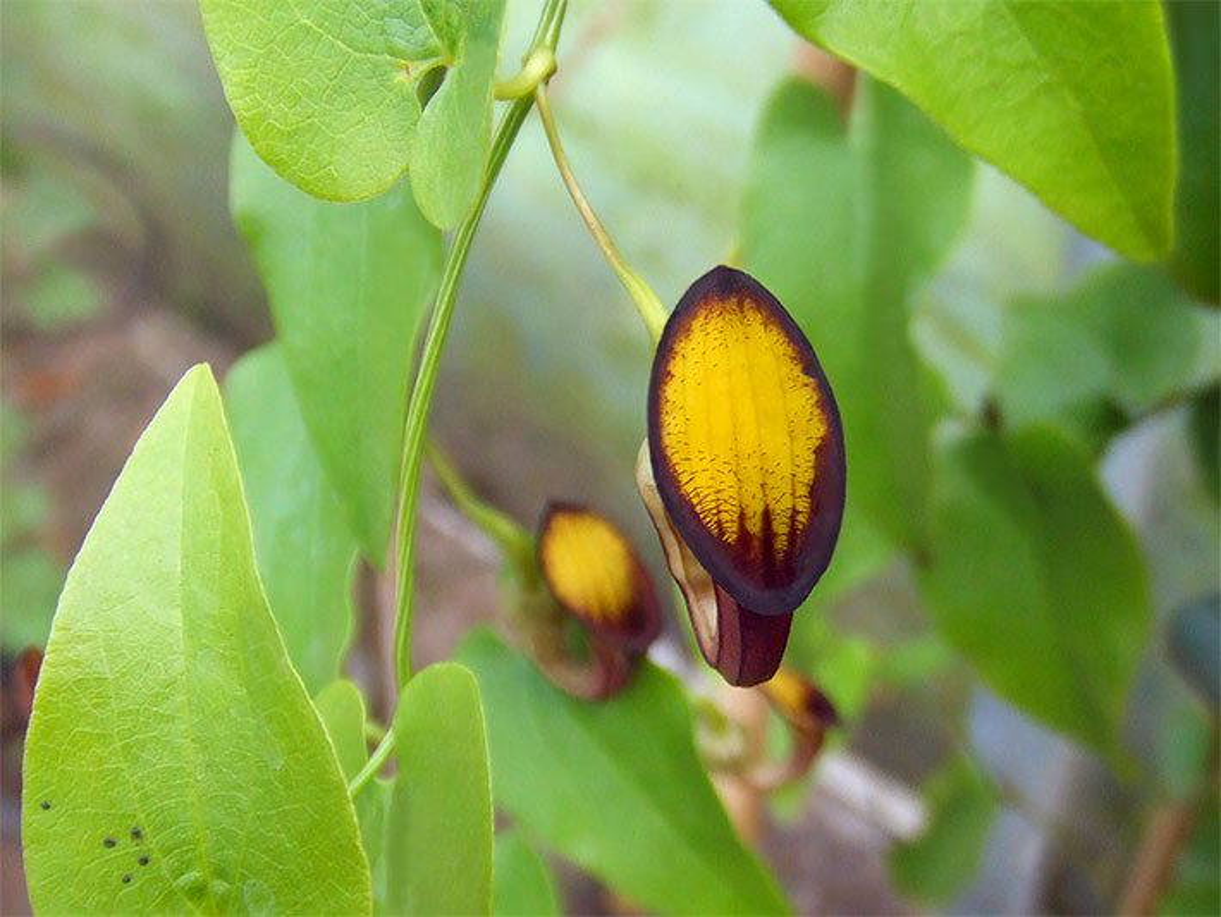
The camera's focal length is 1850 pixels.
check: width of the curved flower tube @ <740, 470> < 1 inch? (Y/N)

Y

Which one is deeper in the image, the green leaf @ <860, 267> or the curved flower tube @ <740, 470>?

The green leaf

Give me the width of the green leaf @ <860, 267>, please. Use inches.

0.7 inches

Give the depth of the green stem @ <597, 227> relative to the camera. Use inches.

4.9 inches

